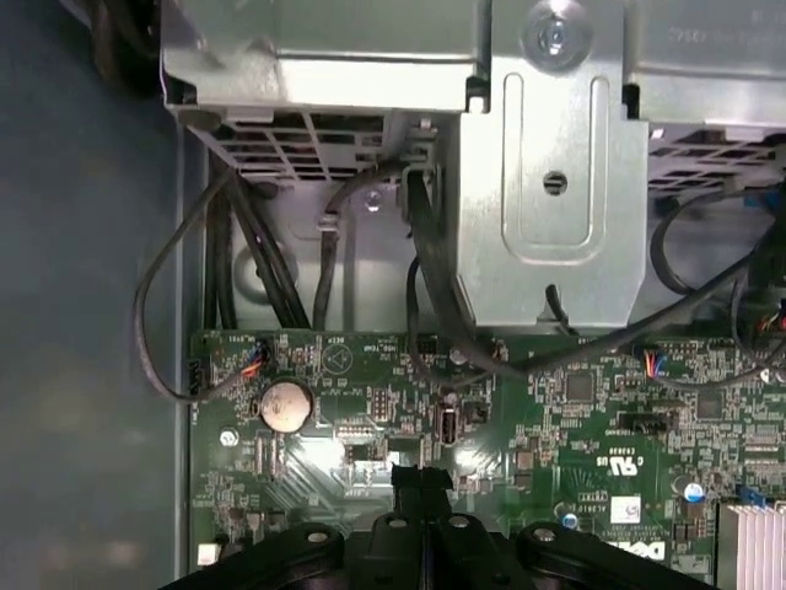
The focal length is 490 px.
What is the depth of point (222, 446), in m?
0.203
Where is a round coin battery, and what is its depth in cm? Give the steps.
Pixel: (285, 403)
Opposite edges: (266, 425), (306, 385)
Apparent span = √((306 − 266)² + (425 − 385)²) = 57 px
Actual span ≈ 2.3 cm
Depth = focal length × actual span ÷ apparent span = 490 × 2.3 ÷ 57 = 19.8 cm
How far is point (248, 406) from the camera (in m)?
0.202
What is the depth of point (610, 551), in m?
0.101
